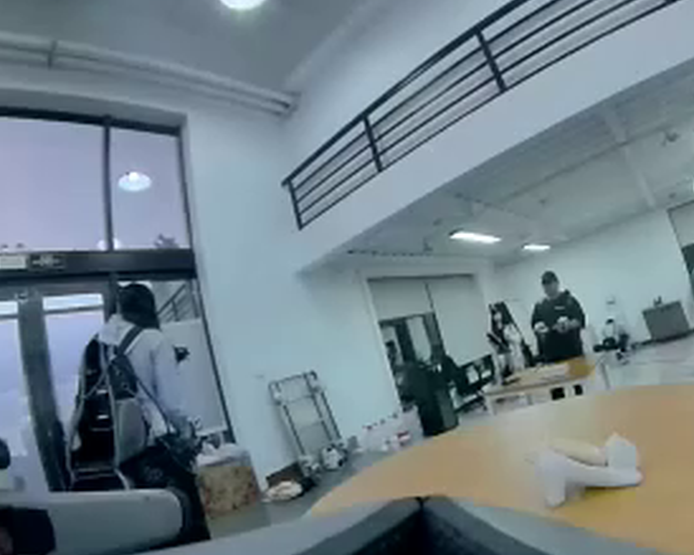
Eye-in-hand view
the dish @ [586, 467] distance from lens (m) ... 0.42
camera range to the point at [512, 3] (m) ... 2.60
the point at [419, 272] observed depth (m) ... 5.31
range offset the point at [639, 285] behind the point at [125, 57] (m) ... 0.59
